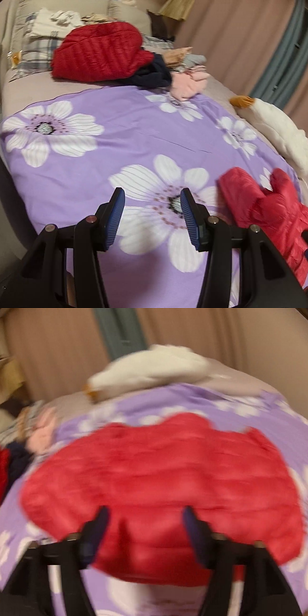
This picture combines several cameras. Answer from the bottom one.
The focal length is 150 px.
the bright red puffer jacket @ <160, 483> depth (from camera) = 134 millimeters.
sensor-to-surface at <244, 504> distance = 123 millimeters.
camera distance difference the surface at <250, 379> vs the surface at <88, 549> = 401 millimeters.
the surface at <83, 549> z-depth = 63 millimeters.
